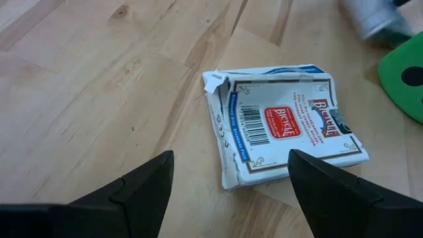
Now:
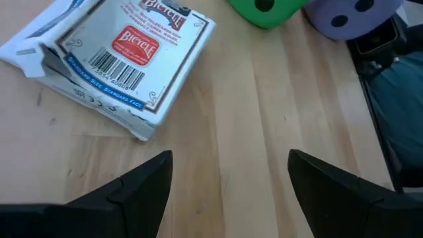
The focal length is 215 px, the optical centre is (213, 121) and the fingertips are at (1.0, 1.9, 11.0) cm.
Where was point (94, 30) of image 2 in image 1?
[263, 92]
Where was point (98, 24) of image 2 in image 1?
[269, 91]
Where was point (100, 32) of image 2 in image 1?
[265, 96]
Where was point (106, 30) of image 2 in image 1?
[270, 98]
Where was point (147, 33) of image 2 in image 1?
[298, 121]
